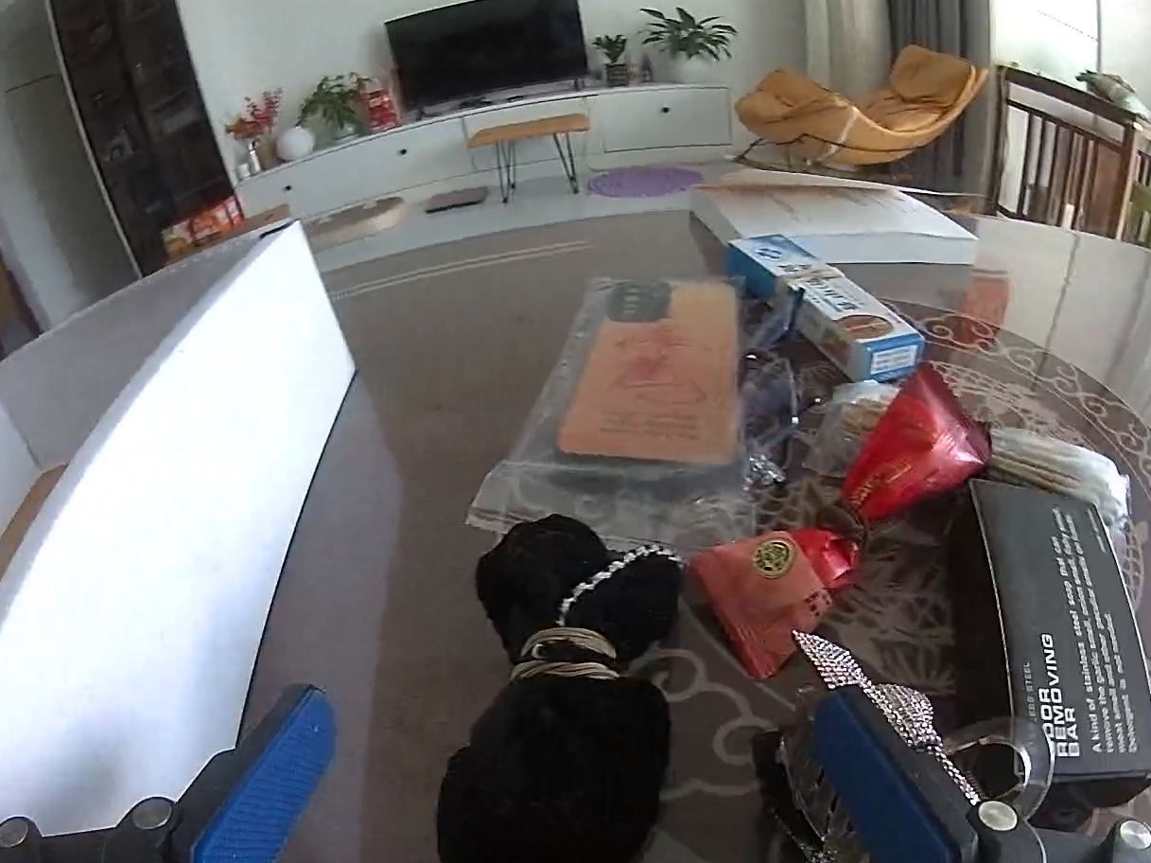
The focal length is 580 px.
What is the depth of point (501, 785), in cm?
12.0
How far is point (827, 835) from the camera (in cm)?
10.9
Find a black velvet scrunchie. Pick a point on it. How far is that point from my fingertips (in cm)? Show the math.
Where the fingertips would meet: at (568, 669), depth ~ 13.1 cm
Black velvet scrunchie: at (561, 721), depth ~ 12.7 cm
Ahead = object depth - fingertip depth = 12.7 - 13.1 = -0.4 cm
Right of the fingertips ~ -0.2 cm
Down from the fingertips ~ 1.2 cm
Distance = sqrt(ahead**2 + right**2 + down**2) = sqrt((-0.4)**2 + (-0.2)**2 + 1.2**2) = 1.3 cm
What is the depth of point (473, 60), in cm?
202.2
